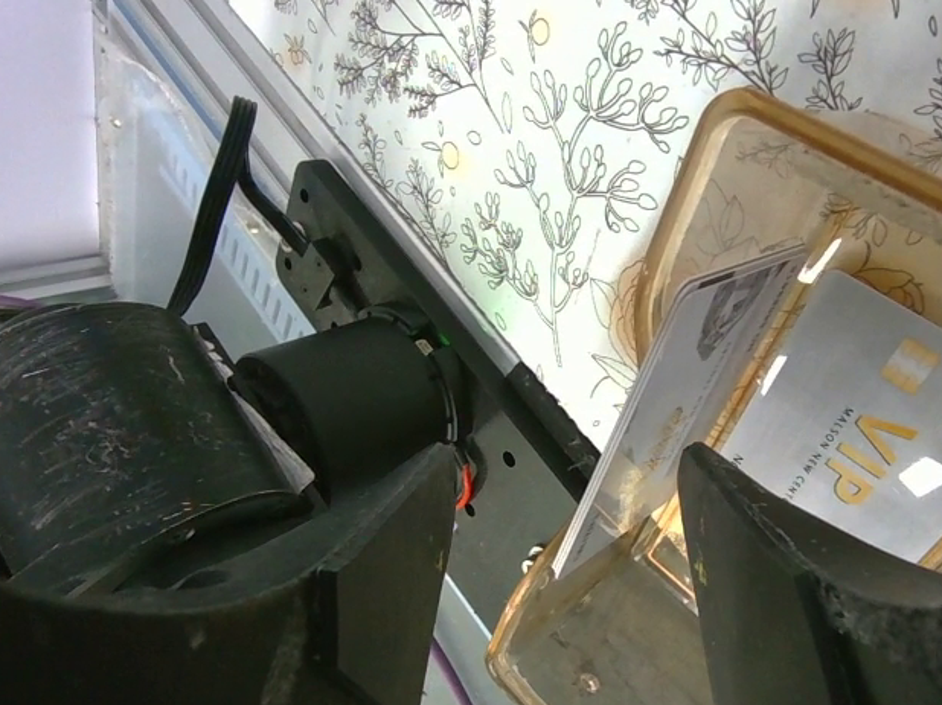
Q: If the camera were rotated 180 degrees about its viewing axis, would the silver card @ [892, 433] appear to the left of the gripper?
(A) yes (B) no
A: A
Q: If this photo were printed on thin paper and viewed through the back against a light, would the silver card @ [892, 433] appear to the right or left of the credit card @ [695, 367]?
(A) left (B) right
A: A
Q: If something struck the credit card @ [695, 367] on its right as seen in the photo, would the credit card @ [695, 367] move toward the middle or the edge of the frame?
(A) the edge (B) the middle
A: B
